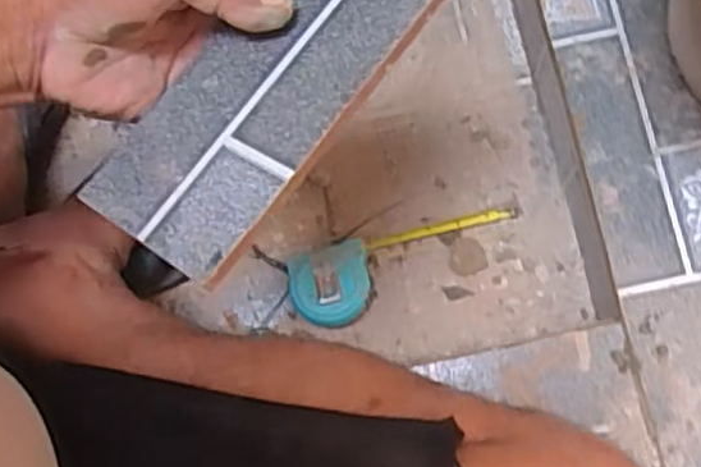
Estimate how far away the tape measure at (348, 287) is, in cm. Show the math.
Opposite edges: (287, 296), (517, 214)
True span ≈ 20.1 cm
Apparent span = √((517 − 287)² + (296 − 214)²) = 244 px
Focal length ≈ 800 px
Depth = focal length × true span / apparent span = 800 × 20.1 / 244 = 65.9 cm
